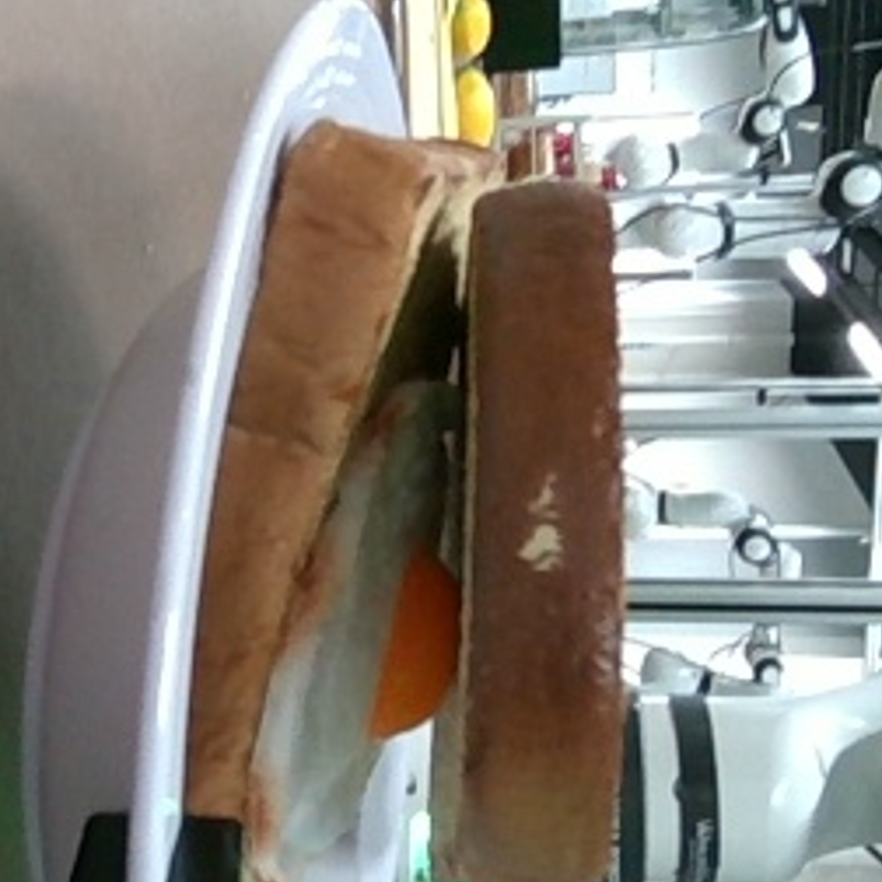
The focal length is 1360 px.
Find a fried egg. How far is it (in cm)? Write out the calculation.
Pixel: (393, 642)
Endpoints: (306, 865), (449, 385)
Apparent size = √((449 - 306)² + (865 - 385)²) = 501 px
Actual size ≈ 6.7 cm
Distance = focal length · actual size / apparent size = 1360 · 6.7 / 501 = 18.2 cm
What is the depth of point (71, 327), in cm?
27.6
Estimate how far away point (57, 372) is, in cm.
26.6
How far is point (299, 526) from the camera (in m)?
0.159
